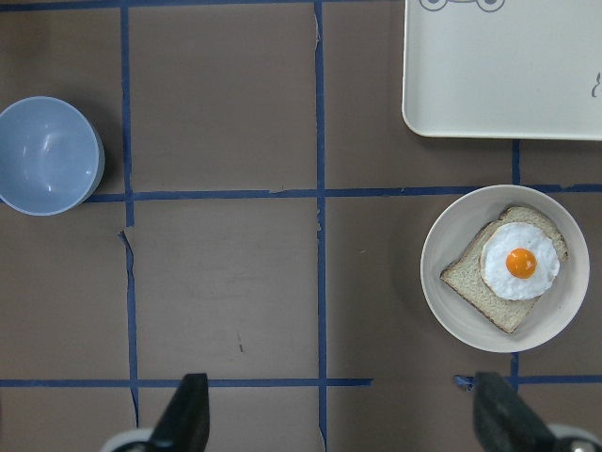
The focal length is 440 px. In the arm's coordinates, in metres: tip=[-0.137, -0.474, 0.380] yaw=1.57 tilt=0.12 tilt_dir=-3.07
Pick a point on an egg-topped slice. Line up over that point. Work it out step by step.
Egg-topped slice: pixel (512, 269)
Spot straight below the gripper: (319, 277)
Error right in the image ≈ 0.224 m
Error up in the image ≈ 0.007 m
Image right, in the arm's axes = (cos(yaw), sin(yaw)) = (cos(1.57), sin(1.57)) = (0.001, 1.000)
Image up, in the arm's axes = (-sin(yaw), cos(yaw)) = (-1.000, 0.001)
Move = error right × image right + error up × image up = 0.224 × (0.001, 1.000) + 0.007 × (-1.000, 0.001) = (-0.007, 0.224) m
Goal = tip + move = (-0.137, -0.474) + (-0.007, 0.224) = (-0.144, -0.250) m
Distance to move = √((-0.007)² + 0.224²) = 0.224 m
Lined up already (within 0.02 m)? 0.224 ≥ 0.02, so no
